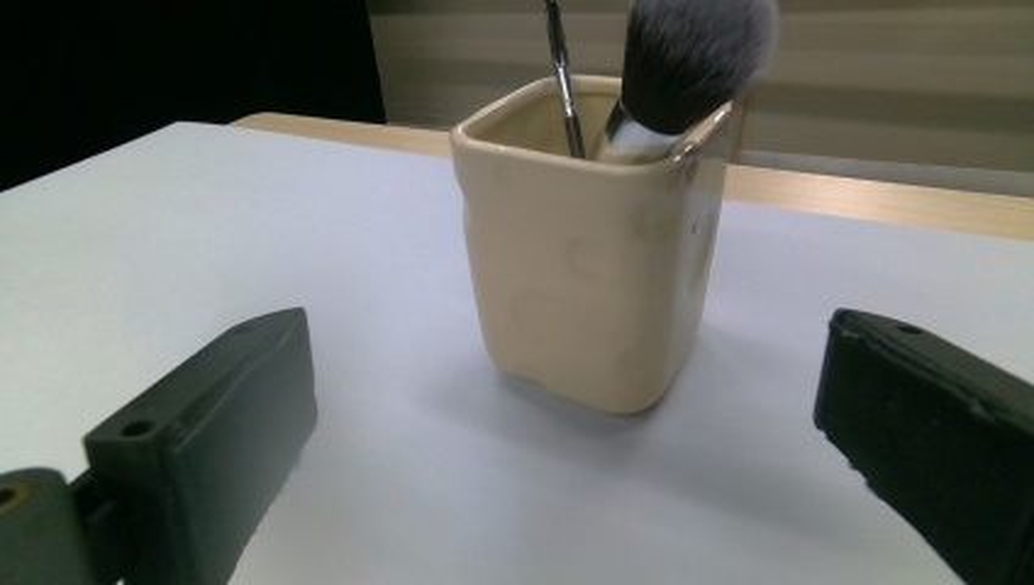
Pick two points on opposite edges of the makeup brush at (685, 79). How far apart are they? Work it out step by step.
True span ≈ 2.9 cm
Edges: (622, 66), (742, 92)
Span in the image = √((742 − 622)² + (92 − 66)²) = 123 px
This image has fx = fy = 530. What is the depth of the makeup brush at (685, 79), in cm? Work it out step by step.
Depth = focal length × true span ÷ span in the image = 530 × 2.9 ÷ 123 = 12.5 cm
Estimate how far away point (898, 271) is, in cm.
27.2
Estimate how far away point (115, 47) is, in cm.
87.8
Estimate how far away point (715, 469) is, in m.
0.19
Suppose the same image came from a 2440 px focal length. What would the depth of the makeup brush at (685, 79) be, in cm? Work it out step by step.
Depth = focal length × true span ÷ span in the image = 2440 × 2.9 ÷ 123 = 57.5 cm
